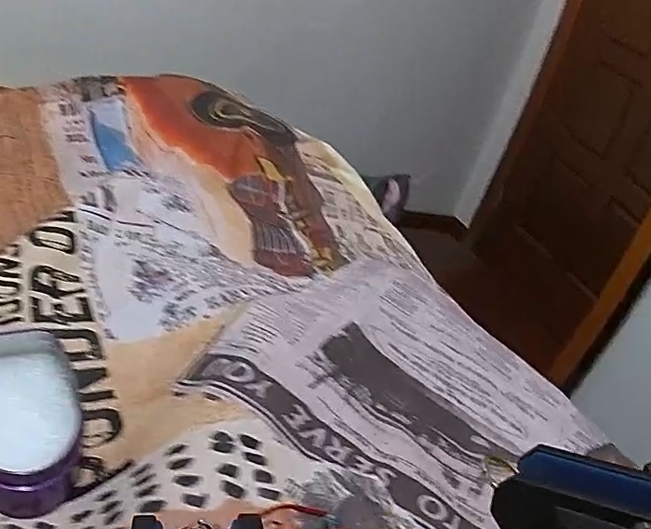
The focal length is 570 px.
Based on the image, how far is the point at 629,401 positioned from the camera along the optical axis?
1.192 m

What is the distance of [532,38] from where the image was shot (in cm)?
205.4

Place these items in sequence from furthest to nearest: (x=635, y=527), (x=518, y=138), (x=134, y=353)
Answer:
(x=518, y=138)
(x=134, y=353)
(x=635, y=527)

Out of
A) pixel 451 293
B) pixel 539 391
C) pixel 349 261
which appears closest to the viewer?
pixel 539 391

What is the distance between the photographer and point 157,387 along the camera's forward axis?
306 mm

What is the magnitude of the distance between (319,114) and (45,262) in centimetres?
152.5

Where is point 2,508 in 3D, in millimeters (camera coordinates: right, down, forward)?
(-146, 108, 213)

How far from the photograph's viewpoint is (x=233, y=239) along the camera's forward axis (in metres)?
0.522

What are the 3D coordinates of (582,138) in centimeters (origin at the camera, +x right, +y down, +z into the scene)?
(94.5, -49.3, 190.9)

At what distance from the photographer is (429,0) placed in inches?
68.92

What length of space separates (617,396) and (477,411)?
1.058 meters

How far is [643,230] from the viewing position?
1.147 metres

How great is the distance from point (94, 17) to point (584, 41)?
165.0 cm

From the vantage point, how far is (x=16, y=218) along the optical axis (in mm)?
523

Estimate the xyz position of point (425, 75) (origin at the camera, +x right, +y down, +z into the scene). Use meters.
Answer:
(0.369, -0.669, 1.926)

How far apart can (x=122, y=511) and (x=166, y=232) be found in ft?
0.992

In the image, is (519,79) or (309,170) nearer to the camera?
(309,170)

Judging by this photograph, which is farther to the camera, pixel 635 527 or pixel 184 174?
pixel 184 174

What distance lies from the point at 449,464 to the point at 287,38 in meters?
1.503

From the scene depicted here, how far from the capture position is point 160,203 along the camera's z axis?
1.646 feet

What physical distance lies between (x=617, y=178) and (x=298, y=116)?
1.094 metres

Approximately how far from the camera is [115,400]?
296 millimetres
